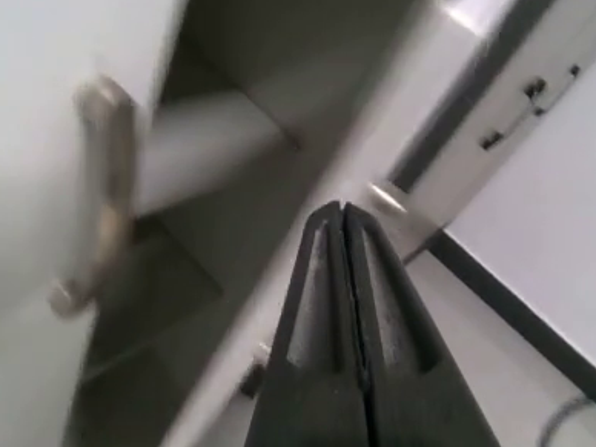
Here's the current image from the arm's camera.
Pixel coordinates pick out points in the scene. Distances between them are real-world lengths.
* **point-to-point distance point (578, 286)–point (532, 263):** 0.1 m
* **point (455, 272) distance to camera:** 1.2 m
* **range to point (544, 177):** 1.2 m
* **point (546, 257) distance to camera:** 1.2 m
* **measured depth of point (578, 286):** 1.2 m
